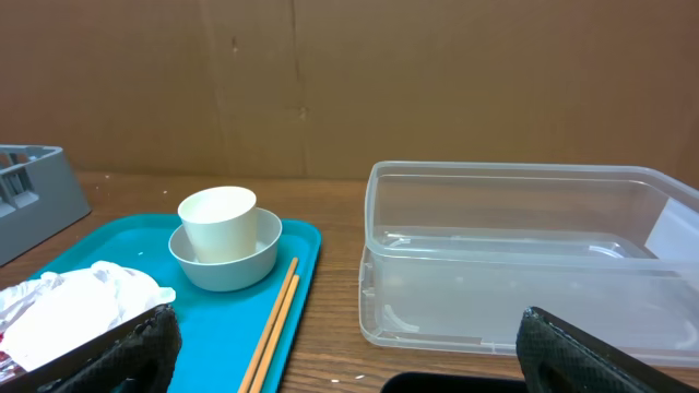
From the fingertips, the distance to the bowl seen at (234, 274) comes to 28.3 centimeters.
Moving straight along its axis, the tool tip reaches the level of the teal tray seen at (222, 318) after 18.8 centimeters.
The camera is separated from the white cup seen at (216, 212) by 34.9 centimeters.
Horizontally, the teal tray seen at (222, 318) is offset from the gripper to the left.
